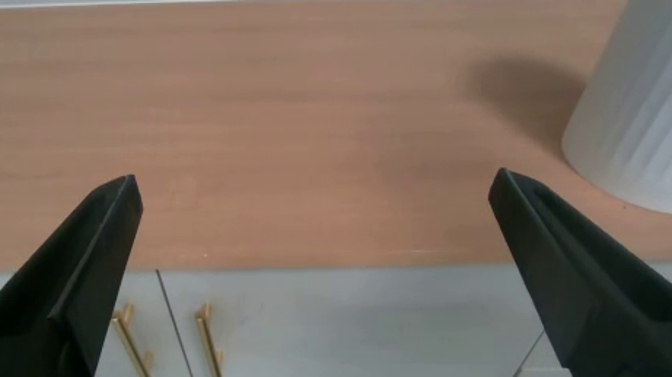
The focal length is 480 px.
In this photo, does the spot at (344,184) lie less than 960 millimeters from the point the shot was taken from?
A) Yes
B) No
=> A) Yes
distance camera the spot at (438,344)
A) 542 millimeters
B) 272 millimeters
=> A) 542 millimeters
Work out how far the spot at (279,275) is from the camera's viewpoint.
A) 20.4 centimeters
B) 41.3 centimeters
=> B) 41.3 centimeters
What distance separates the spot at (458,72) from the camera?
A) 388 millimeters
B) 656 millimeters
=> B) 656 millimeters
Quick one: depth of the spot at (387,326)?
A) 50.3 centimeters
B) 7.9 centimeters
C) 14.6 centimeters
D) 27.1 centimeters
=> A) 50.3 centimeters
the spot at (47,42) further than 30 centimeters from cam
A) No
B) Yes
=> B) Yes
